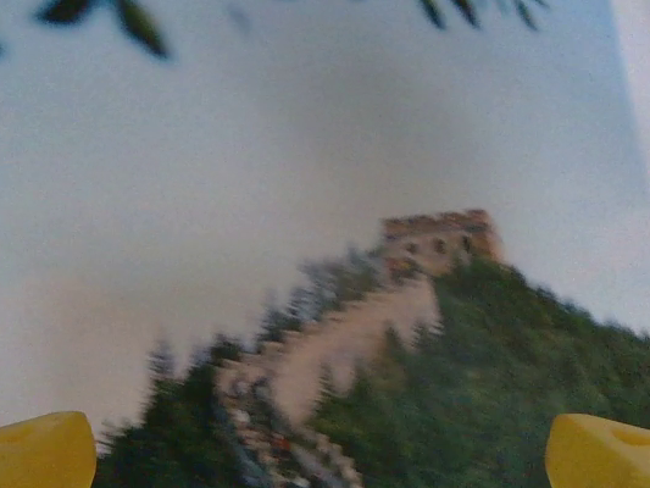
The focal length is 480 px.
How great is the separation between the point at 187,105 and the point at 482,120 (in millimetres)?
99

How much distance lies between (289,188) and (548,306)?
9.6cm

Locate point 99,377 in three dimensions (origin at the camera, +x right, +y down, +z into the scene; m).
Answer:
(-0.058, 0.034, 0.121)

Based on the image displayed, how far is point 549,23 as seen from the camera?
0.187 m

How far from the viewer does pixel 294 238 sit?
14.3 centimetres

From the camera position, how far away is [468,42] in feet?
0.572

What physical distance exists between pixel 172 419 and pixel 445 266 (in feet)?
0.305

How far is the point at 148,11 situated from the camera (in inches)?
5.62

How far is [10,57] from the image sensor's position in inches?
5.09

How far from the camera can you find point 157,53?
0.141m

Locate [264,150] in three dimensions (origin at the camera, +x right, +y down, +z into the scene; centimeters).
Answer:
(-1.8, -2.8, 14.5)

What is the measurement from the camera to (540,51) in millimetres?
183

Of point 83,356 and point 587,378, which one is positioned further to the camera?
point 587,378

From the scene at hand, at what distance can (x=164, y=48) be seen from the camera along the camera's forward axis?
14.2cm

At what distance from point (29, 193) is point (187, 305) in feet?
0.166

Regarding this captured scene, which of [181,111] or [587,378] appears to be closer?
[181,111]

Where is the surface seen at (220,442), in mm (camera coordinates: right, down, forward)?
(-28, 53, 126)

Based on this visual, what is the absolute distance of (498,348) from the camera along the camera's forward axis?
15.5cm

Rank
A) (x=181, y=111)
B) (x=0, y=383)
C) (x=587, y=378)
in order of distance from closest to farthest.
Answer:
(x=0, y=383) < (x=181, y=111) < (x=587, y=378)

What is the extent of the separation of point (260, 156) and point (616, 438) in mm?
110

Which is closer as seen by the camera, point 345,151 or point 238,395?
point 238,395

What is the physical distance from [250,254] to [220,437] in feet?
0.166

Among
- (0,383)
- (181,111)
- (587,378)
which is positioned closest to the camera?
(0,383)
